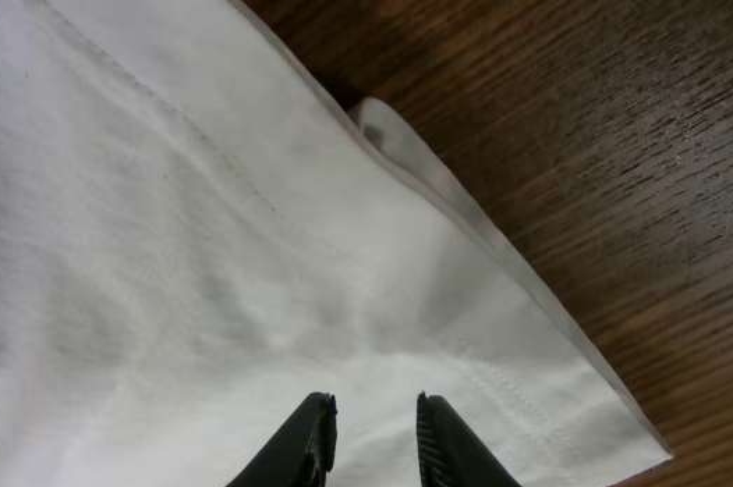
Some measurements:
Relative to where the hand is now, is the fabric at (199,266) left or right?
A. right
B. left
B
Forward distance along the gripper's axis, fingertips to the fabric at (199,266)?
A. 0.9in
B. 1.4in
A
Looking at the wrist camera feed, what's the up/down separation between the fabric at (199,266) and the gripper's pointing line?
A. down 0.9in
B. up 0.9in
B
